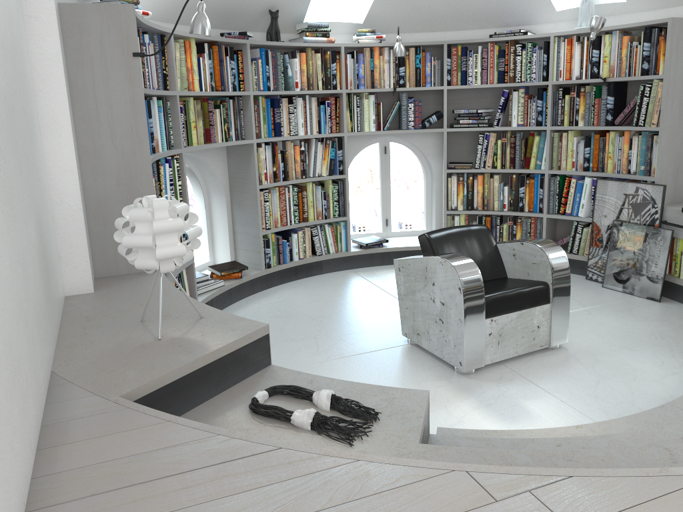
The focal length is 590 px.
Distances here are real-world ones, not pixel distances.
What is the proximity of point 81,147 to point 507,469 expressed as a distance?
2.52m

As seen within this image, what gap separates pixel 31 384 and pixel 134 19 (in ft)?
6.59

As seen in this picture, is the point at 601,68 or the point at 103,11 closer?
the point at 103,11

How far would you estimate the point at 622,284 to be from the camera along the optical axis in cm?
468

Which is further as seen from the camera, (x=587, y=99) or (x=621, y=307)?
(x=587, y=99)

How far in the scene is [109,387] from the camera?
1.86 metres

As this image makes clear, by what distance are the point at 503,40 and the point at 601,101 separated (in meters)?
1.00

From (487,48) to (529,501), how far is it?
4668 mm

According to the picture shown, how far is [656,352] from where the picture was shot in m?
3.58

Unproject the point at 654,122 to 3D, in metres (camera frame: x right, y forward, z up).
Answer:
(2.36, 4.45, 0.87)

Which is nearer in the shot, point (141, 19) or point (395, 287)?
point (141, 19)

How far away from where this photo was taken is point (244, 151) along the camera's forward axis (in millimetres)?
4891

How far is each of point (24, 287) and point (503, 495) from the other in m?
1.36

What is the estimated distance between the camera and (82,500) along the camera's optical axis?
1.32 metres

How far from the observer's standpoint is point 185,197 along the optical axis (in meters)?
4.07

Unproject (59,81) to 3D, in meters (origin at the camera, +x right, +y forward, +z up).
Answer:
(-1.25, 2.63, 0.70)

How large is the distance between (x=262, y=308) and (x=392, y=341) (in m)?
1.21

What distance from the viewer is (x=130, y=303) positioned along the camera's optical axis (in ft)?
8.75

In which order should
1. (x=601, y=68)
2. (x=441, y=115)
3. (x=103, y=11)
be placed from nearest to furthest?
1. (x=103, y=11)
2. (x=601, y=68)
3. (x=441, y=115)

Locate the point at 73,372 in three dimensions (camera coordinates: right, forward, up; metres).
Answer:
(-0.90, 1.98, -0.45)

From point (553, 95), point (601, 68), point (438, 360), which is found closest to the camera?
point (438, 360)

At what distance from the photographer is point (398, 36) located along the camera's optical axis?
4.98 metres

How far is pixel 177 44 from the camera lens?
4.00 metres
